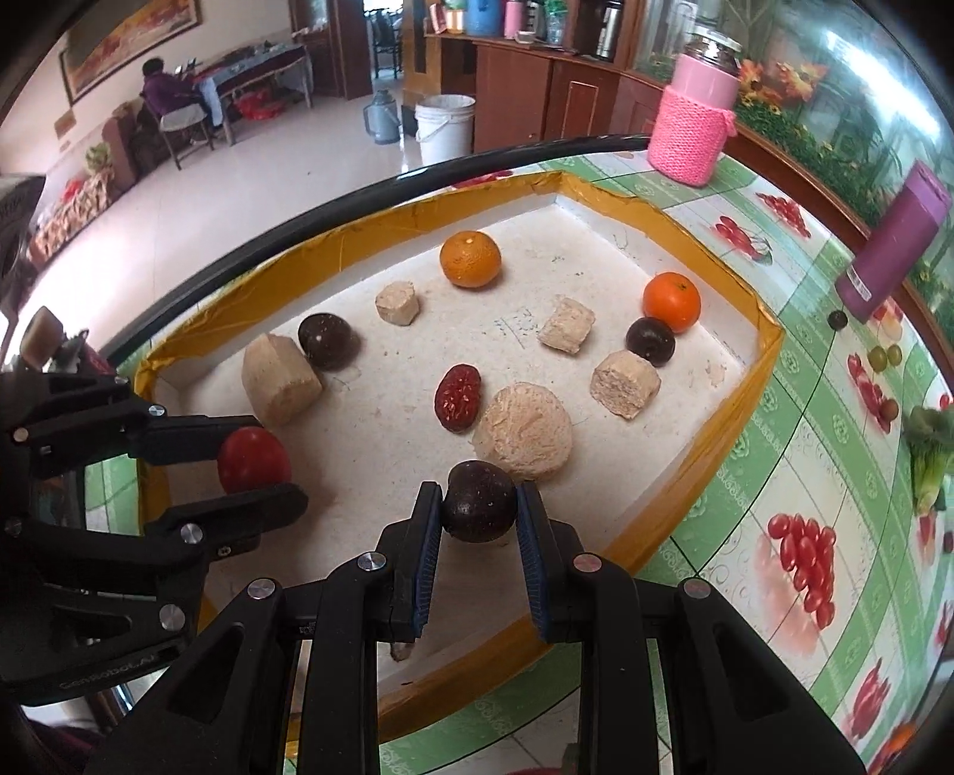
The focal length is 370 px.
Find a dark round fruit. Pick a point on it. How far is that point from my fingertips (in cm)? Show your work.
Where the fingertips would meet: at (476, 498), depth ≈ 12.9 cm
Dark round fruit: at (478, 510), depth ≈ 10.8 cm
Forward = object depth - fingertip depth = 10.8 - 12.9 = -2.1 cm
Right of the fingertips ≈ 0.0 cm
Down from the fingertips ≈ -0.2 cm
Straight-line distance = sqrt(forward^2 + right^2 + down^2) = sqrt((-2.1)^2 + 0.0^2 + (-0.2)^2) = 2.1 cm
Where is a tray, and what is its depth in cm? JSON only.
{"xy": [362, 450], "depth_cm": 15.2}
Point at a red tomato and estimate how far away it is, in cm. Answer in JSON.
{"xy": [253, 458], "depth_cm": 10.8}
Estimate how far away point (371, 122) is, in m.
1.690
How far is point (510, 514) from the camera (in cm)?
11.2
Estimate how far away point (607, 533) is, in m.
0.137
